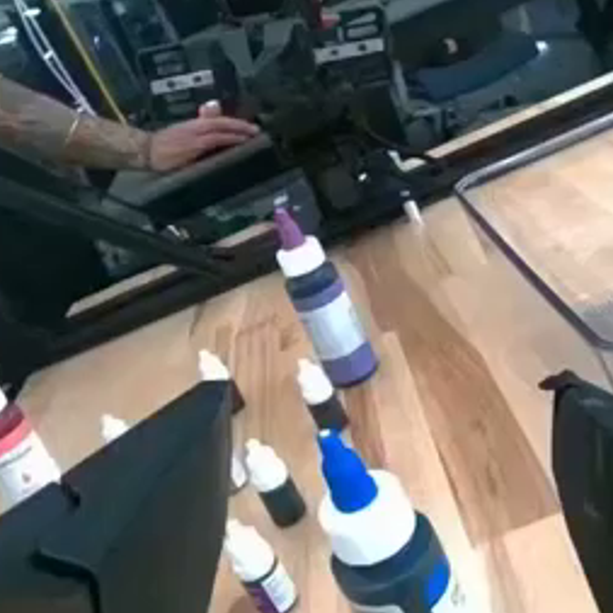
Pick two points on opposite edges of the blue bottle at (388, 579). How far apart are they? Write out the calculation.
Physical size ≈ 3.1 cm
Opposite edges: (349, 598), (441, 555)
Apparent size = √((441 − 349)² + (598 − 555)²) = 102 px
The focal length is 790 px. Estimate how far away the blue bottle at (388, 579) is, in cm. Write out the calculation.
Distance = focal length × physical size ÷ apparent size = 790 × 3.1 ÷ 102 = 24.0 cm
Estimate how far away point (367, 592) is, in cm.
23.7
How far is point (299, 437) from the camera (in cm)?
44.3
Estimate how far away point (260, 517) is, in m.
0.392
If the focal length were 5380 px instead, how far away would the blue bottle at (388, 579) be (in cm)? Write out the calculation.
Distance = focal length × physical size ÷ apparent size = 5380 × 3.1 ÷ 102 = 163.5 cm
